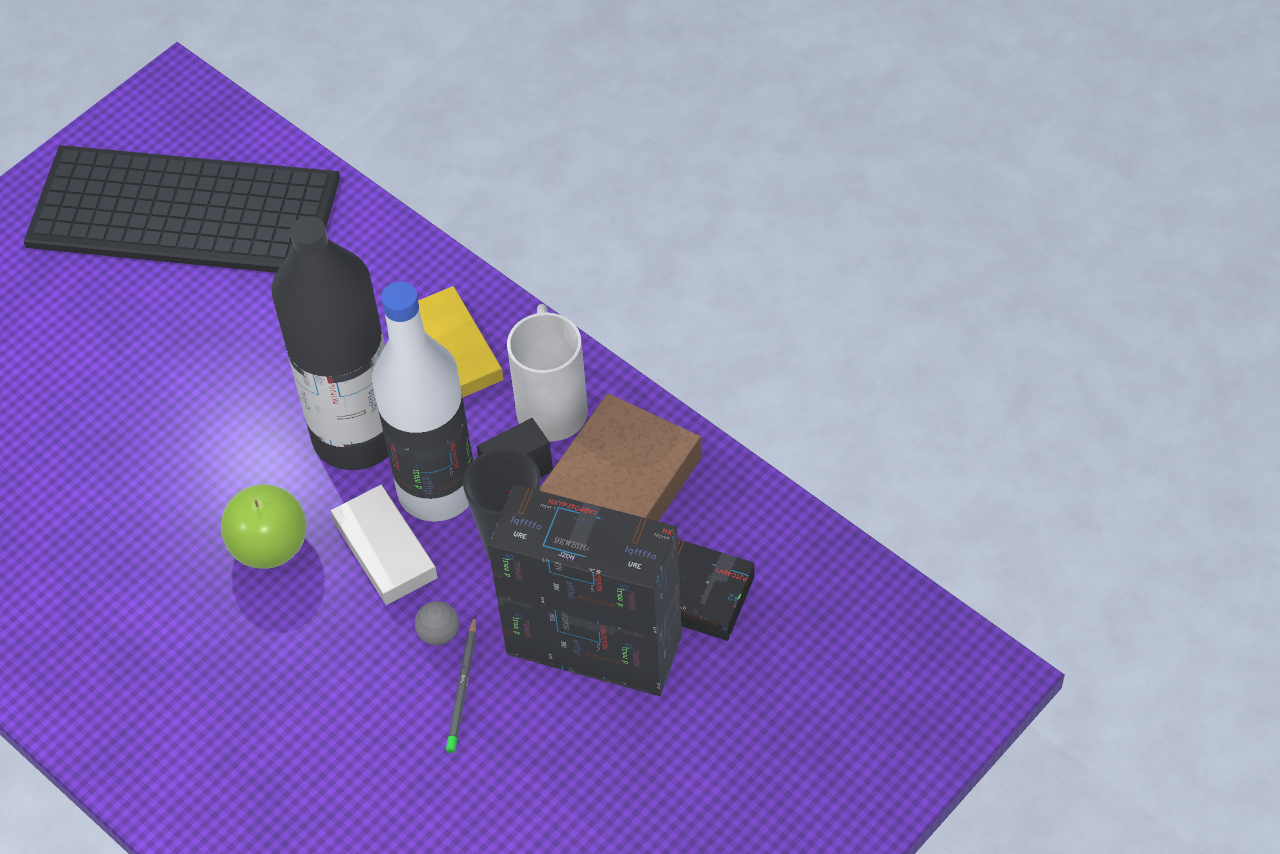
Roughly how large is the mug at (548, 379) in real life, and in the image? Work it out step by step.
True size ≈ 13.5 cm
Edge pixels: (539, 305), (557, 440)
Size in pixels = √((557 - 539)² + (440 - 305)²) = 136 px
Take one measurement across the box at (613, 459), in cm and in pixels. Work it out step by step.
True size ≈ 10.9 cm
Edge pixels: (573, 441), (679, 490)
Size in pixels = √((679 - 573)² + (490 - 441)²) = 117 px
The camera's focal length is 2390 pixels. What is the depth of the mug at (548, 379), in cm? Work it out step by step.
Depth = focal length × true size / size in pixels = 2390 × 13.5 / 136 = 237.2 cm
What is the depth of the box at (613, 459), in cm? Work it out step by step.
Depth = focal length × true size / size in pixels = 2390 × 10.9 / 117 = 222.7 cm
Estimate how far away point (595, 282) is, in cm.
314.9
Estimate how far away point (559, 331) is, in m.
2.25
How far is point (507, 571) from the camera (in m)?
2.03
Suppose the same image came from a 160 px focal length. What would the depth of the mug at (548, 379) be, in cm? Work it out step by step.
Depth = focal length × true size / size in pixels = 160 × 13.5 / 136 = 15.9 cm
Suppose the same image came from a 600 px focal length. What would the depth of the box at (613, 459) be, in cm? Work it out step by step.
Depth = focal length × true size / size in pixels = 600 × 10.9 / 117 = 55.9 cm
